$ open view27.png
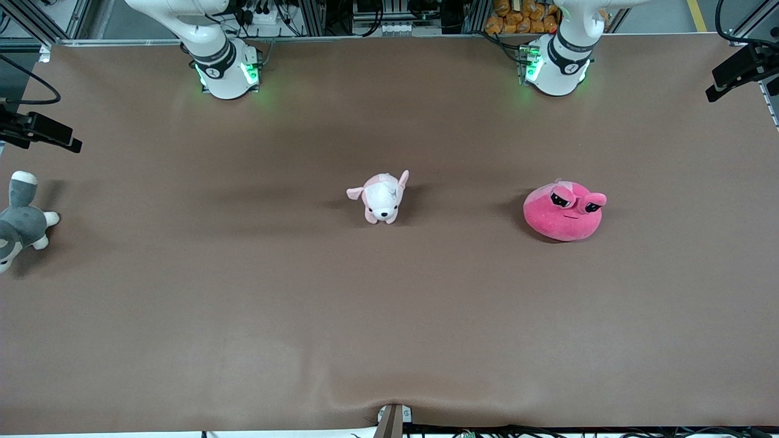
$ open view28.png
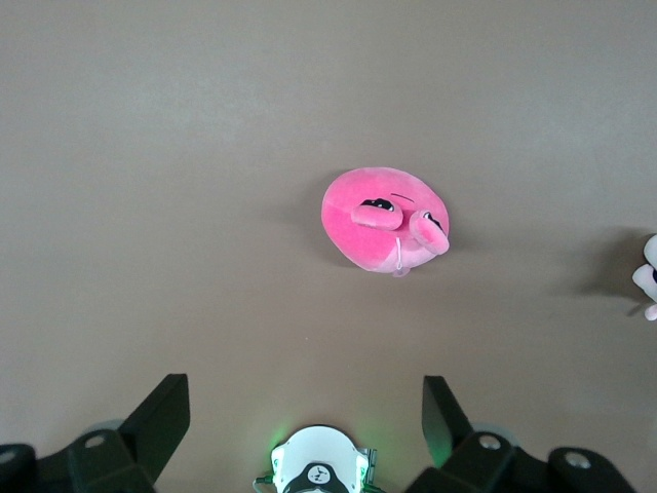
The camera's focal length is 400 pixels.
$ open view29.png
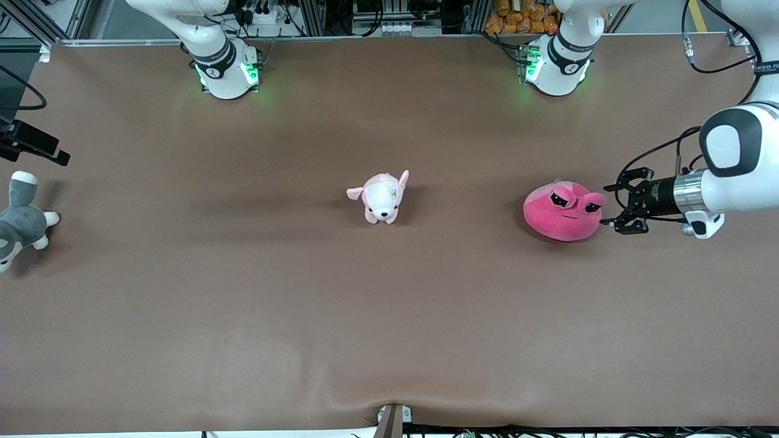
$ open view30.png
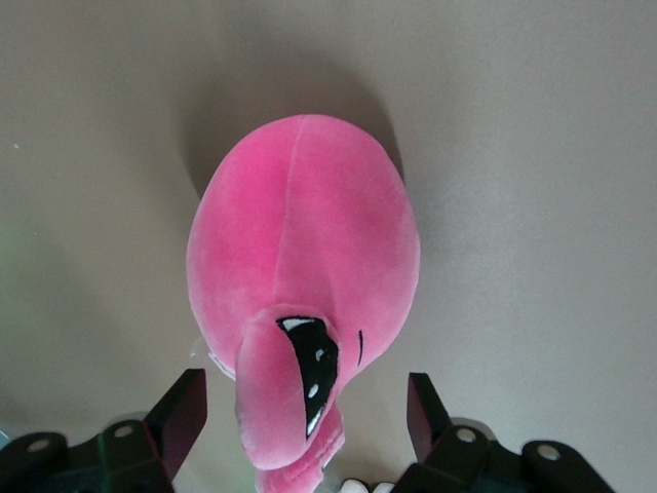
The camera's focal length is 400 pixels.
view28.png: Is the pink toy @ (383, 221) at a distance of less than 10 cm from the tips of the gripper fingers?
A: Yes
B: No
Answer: B: No
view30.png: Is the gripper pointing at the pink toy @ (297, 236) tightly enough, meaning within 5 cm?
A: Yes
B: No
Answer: B: No
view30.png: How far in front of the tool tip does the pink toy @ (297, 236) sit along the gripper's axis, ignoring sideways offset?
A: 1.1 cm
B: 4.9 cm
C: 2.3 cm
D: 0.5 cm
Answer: C: 2.3 cm
